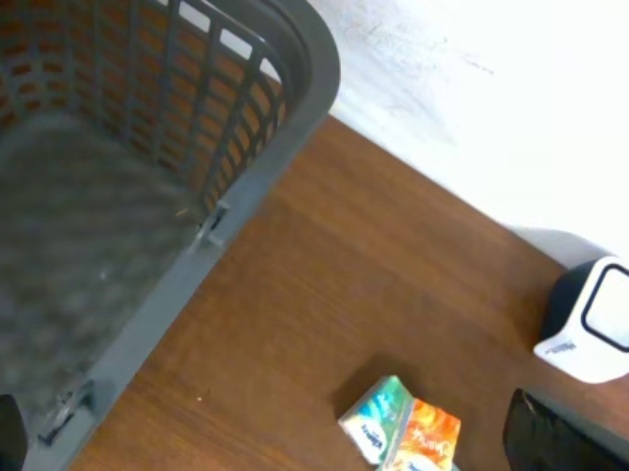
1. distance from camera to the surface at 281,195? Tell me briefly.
From the viewpoint of this photo, the surface at 281,195 is 58.3 cm away.
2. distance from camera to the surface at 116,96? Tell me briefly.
From the viewpoint of this photo, the surface at 116,96 is 44.9 cm away.
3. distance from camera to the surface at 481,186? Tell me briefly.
From the viewpoint of this photo, the surface at 481,186 is 64.0 cm away.
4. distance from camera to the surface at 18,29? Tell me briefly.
From the viewpoint of this photo, the surface at 18,29 is 40.3 cm away.
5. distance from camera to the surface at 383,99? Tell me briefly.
From the viewpoint of this photo, the surface at 383,99 is 60.6 cm away.
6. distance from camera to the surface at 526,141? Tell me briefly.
From the viewpoint of this photo, the surface at 526,141 is 56.2 cm away.
